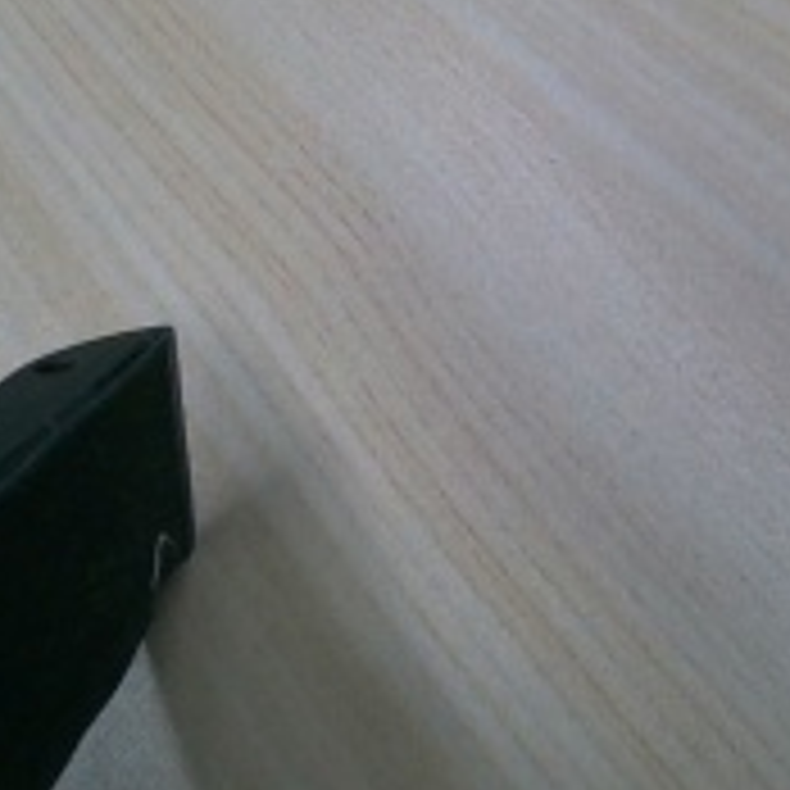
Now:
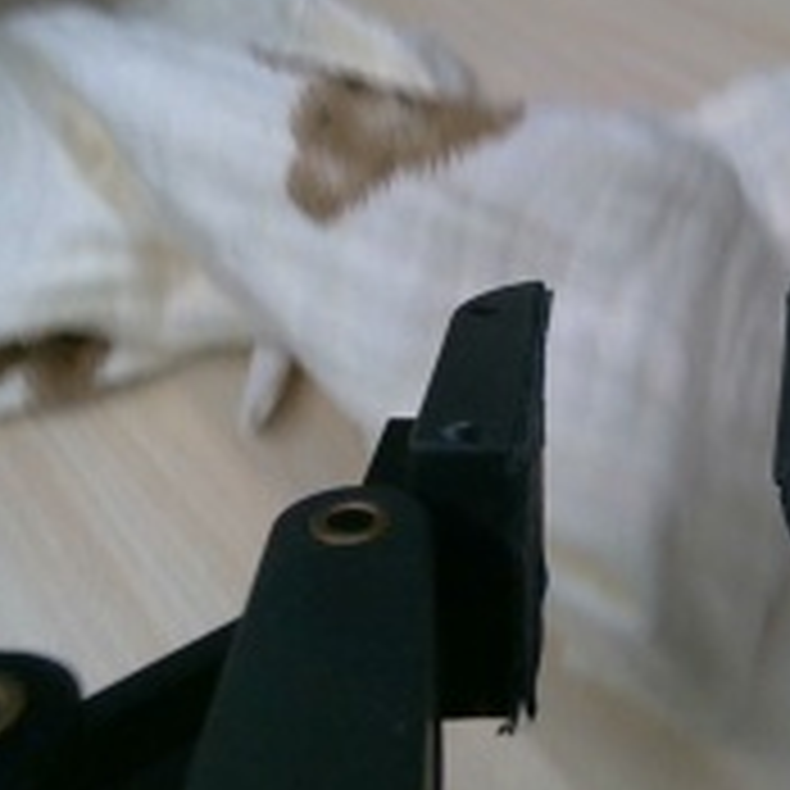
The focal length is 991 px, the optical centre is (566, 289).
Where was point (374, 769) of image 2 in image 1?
on the gripper
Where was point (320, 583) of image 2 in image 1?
on the gripper
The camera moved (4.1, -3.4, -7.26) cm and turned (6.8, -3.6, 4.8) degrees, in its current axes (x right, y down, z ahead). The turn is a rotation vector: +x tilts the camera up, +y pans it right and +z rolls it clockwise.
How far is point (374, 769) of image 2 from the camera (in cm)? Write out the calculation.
Match in image 1: it moves with the camera, so can't triangulate
Depth ≈ 4.8 cm
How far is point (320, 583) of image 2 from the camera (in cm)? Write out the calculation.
Match in image 1: it moves with the camera, so can't triangulate
Depth ≈ 6.1 cm
